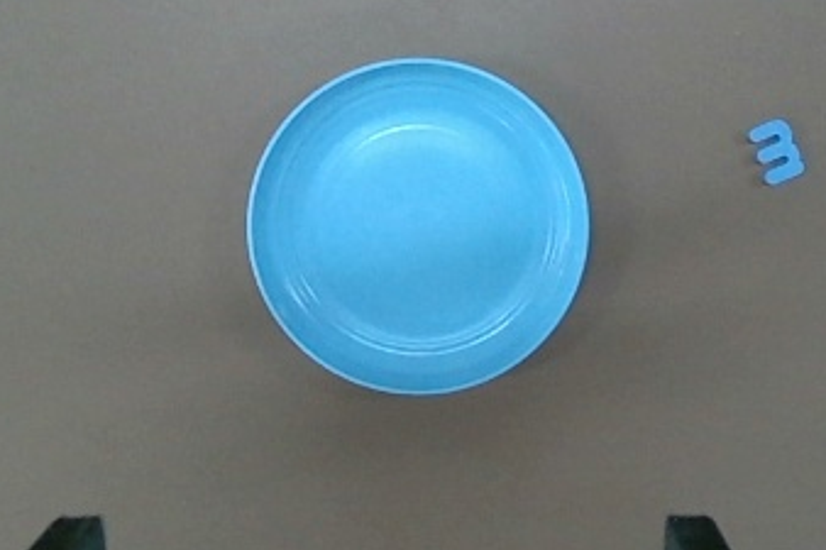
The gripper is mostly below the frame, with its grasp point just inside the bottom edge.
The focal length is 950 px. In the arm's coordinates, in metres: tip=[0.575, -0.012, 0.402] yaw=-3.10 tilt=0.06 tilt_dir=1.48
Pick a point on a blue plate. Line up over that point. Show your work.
Blue plate: pixel (421, 228)
Spot straight below the gripper: (435, 186)
Offset right in the picture ≈ -0.009 m
Offset up in the picture ≈ -0.026 m
Picture right, in the arm's axes = (cos(yaw), sin(yaw)) = (cos(-3.10), sin(-3.10)) = (-0.999, -0.042)
Picture up, in the arm's axes = (-sin(yaw), cos(yaw)) = (0.042, -0.999)
Move = offset right × picture right + offset up × picture up = -0.009 × (-0.999, -0.042) + (-0.026) × (0.042, -0.999) = (0.008, 0.026) m
Target = tip + move = (0.575, -0.012) + (0.008, 0.026) = (0.583, 0.014) m
Distance to move = √(0.008² + 0.026²) = 0.027 m
Lined up to begin with (within 0.02 m)? 0.027 ≥ 0.02, so no
